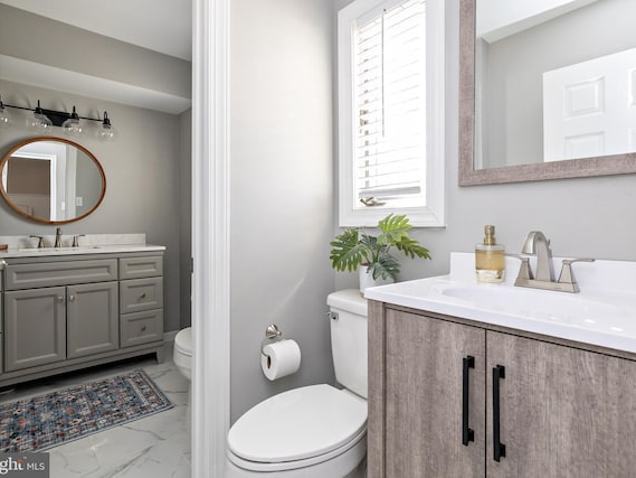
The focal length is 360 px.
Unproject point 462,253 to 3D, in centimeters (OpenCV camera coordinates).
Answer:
(51, 5, 125)

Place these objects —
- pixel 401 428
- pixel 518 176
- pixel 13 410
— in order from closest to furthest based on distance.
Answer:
pixel 401 428 → pixel 518 176 → pixel 13 410

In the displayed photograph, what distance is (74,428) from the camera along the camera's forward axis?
196cm

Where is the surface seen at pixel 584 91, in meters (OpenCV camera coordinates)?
(0.78, -0.43, 1.02)

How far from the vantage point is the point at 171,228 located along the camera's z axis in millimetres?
3463

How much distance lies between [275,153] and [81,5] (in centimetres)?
185

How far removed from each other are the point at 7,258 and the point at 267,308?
6.02 ft

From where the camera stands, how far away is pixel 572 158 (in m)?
1.03

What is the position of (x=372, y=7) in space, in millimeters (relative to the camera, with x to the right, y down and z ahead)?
(246, -1036, 1599)

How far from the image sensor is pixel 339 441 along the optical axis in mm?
1065

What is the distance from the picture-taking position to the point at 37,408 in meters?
2.18

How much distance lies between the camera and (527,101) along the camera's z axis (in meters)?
1.14

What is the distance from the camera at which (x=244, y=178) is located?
147cm

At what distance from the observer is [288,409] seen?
126 centimetres

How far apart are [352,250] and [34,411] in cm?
216

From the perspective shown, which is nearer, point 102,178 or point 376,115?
point 376,115

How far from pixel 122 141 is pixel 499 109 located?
3053mm

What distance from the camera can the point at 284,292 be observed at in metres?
1.59

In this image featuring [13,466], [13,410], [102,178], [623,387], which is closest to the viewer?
[623,387]

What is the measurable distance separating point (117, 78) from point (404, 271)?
2562 mm

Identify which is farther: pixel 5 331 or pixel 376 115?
pixel 5 331

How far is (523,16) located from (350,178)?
87cm
